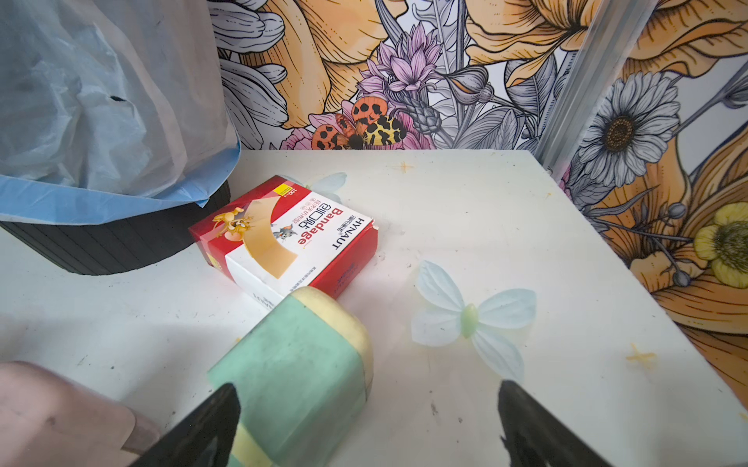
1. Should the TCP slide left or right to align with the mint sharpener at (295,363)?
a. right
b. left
b.
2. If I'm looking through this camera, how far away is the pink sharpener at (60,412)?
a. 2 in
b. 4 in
b.
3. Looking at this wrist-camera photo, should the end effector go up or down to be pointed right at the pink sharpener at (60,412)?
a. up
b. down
b.
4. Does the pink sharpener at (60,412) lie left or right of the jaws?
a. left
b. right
a.
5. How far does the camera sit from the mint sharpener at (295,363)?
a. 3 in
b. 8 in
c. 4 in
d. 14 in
c.
